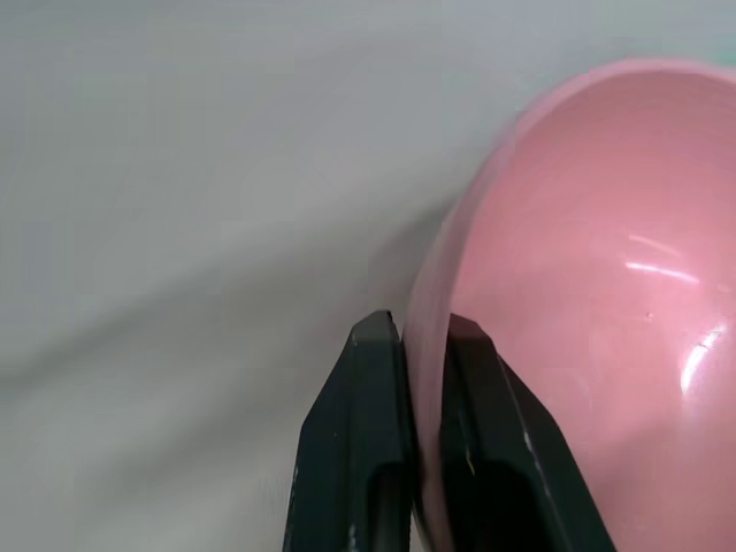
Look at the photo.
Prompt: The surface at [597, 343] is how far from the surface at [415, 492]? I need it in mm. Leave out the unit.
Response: 94

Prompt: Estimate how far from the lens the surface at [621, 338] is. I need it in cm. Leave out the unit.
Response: 13.4

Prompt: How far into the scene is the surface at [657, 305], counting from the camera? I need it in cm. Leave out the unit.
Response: 13.9

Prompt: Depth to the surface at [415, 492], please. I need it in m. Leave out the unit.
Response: 0.061

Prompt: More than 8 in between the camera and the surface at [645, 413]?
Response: No

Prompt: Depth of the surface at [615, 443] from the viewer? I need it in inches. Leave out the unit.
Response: 5.2

